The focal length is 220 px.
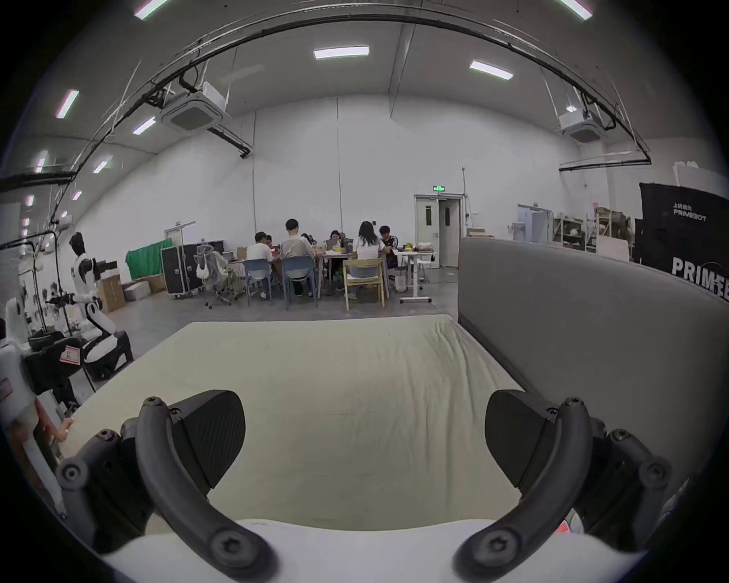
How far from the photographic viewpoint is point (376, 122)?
16.152ft

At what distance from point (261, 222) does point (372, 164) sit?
3547 mm

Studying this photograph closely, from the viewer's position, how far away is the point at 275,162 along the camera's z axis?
5153mm

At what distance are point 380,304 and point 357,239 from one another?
102.0 centimetres

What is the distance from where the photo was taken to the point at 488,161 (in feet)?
17.170

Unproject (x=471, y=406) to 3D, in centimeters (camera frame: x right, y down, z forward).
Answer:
(34.9, 37.3, 58.8)

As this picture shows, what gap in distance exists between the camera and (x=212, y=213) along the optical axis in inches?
214.09

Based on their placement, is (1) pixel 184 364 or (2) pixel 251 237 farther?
(2) pixel 251 237

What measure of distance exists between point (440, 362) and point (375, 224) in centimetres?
534.9

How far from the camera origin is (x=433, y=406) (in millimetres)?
614

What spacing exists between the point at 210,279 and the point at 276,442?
12.077 feet

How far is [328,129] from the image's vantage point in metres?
4.950

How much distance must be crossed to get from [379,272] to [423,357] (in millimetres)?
2196

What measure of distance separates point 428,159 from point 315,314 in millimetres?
5315

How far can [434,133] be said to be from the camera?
501.5 centimetres

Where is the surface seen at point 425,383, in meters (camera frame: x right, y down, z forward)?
(0.224, 0.336, 0.735)

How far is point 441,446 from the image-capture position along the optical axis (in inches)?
18.16

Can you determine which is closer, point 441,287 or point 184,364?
point 184,364

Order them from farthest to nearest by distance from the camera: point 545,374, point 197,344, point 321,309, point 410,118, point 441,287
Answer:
point 410,118
point 441,287
point 321,309
point 197,344
point 545,374

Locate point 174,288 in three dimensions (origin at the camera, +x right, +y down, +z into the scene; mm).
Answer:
(-4597, -83, 3929)

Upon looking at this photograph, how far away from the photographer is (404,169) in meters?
5.344

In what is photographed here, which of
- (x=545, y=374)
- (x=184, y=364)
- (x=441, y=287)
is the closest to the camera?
(x=545, y=374)

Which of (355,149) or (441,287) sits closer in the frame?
(441,287)
